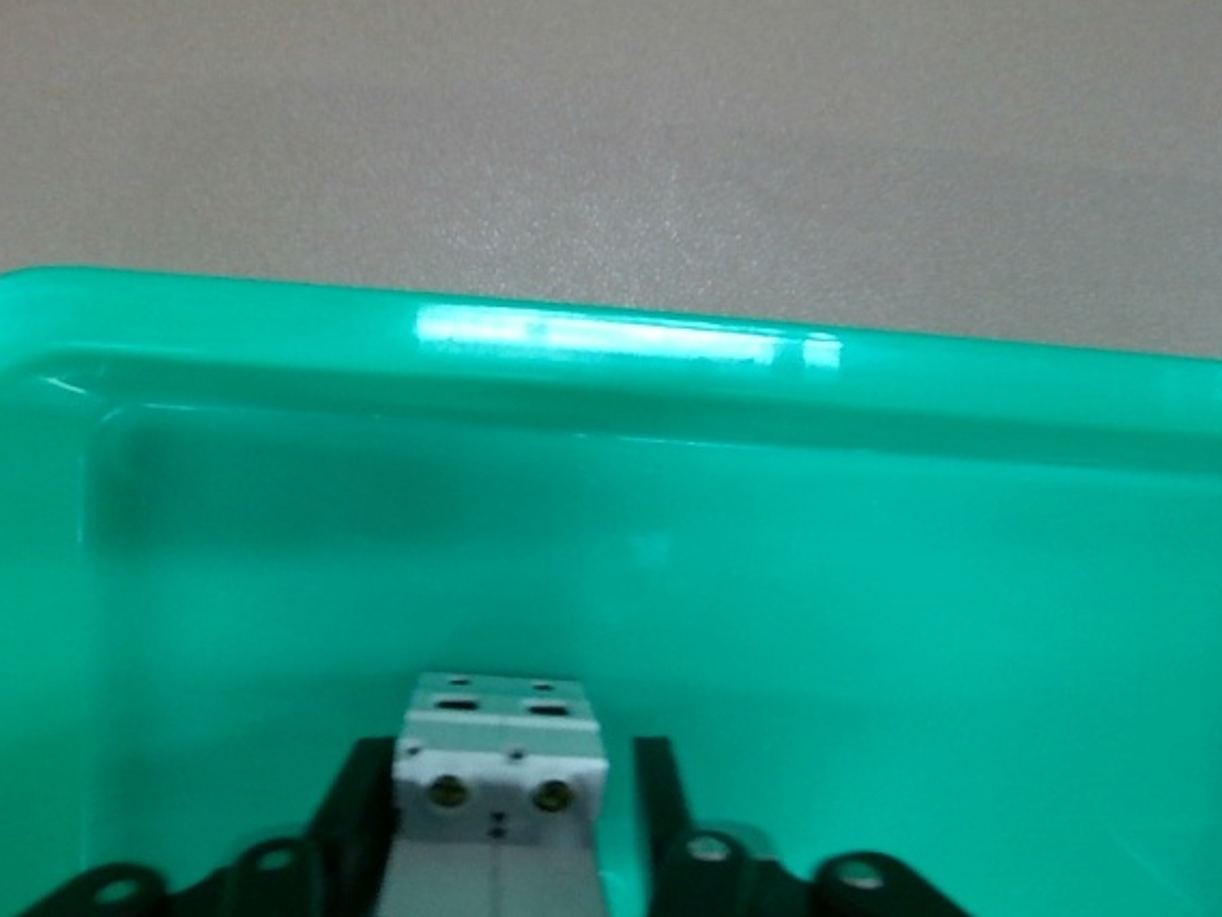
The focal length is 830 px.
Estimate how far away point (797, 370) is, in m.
0.151
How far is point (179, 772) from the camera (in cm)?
17.5
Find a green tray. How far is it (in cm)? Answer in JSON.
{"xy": [915, 583], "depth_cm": 18.3}
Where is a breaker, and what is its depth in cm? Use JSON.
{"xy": [490, 903], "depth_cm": 12.3}
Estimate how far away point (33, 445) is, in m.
0.154
